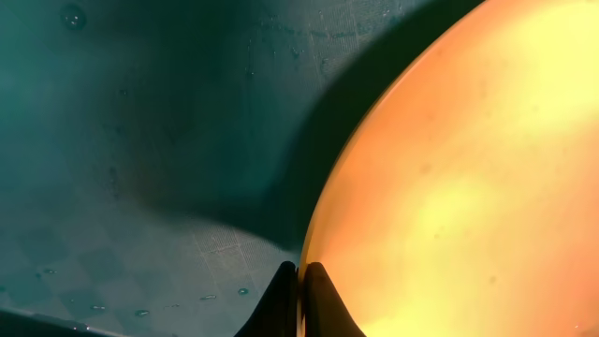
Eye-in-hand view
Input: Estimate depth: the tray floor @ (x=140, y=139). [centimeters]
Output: 8.3
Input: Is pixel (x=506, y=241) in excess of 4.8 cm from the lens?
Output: Yes.
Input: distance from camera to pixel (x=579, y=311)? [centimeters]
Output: 13.7
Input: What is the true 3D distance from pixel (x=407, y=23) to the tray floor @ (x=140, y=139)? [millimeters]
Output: 80
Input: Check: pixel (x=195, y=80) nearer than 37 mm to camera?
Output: No.
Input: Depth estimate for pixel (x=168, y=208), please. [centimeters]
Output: 9.1
